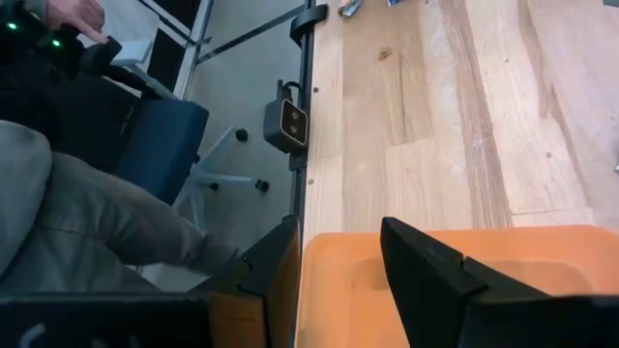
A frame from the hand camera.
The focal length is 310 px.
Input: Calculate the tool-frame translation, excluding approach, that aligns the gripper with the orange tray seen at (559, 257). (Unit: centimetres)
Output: Right: 15.8 cm; down: 6.9 cm
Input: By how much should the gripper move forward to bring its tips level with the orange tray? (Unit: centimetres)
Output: Approximately 8.1 cm
